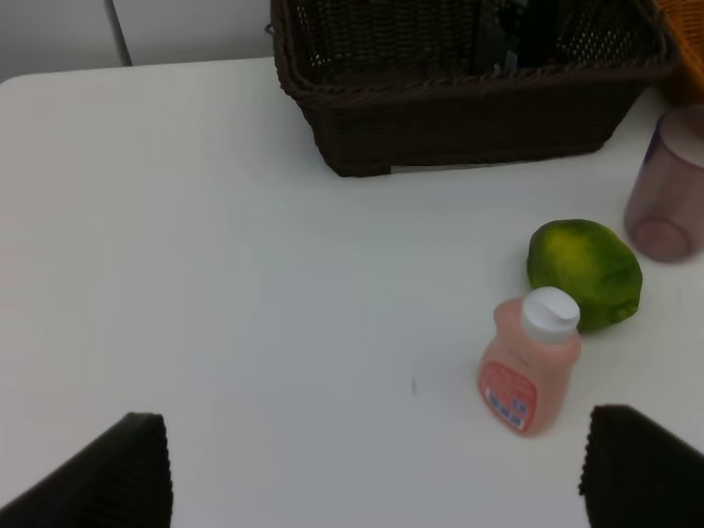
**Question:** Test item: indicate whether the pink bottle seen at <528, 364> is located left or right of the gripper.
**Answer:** Looks like right.

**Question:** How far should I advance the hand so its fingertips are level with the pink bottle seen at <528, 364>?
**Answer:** Still 20.2 cm.

